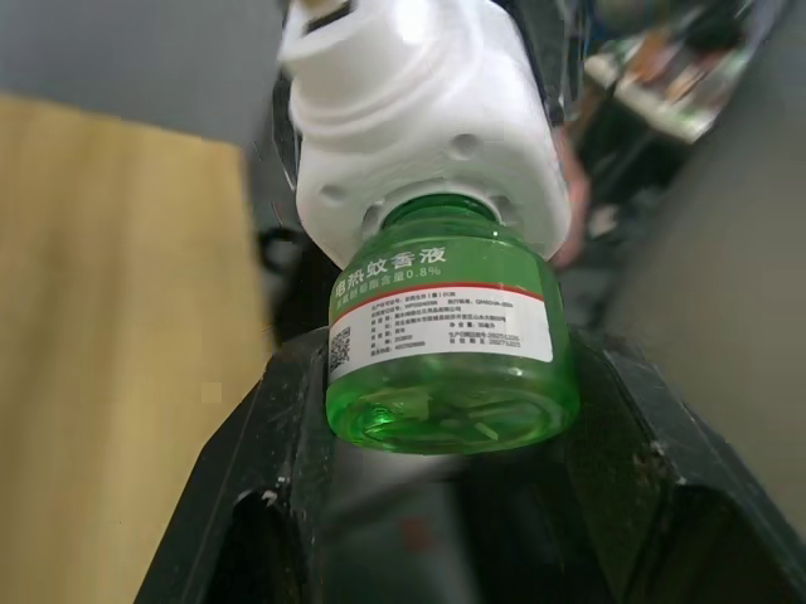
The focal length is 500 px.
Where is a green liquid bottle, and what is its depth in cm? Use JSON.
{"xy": [450, 359], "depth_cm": 6.8}
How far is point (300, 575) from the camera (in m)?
0.062
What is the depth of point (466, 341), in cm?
6.8
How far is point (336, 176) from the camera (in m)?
0.089
